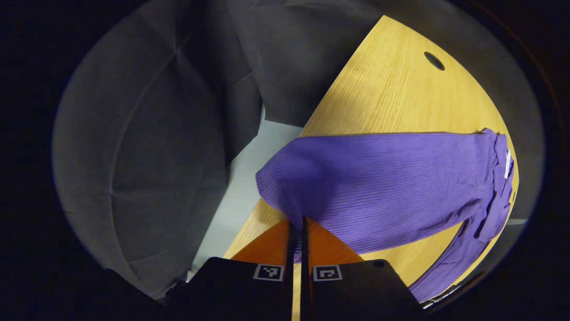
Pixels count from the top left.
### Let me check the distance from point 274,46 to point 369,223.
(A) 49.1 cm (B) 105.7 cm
A

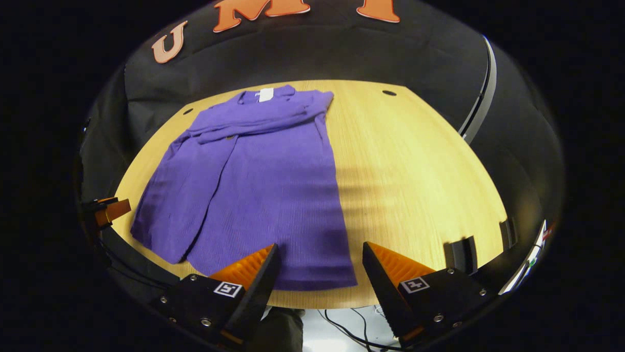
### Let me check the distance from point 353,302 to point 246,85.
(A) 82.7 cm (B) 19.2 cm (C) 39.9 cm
A

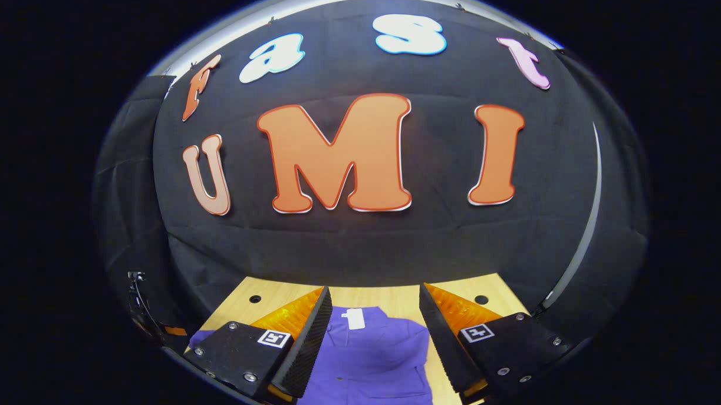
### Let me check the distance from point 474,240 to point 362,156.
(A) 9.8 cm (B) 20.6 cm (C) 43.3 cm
C

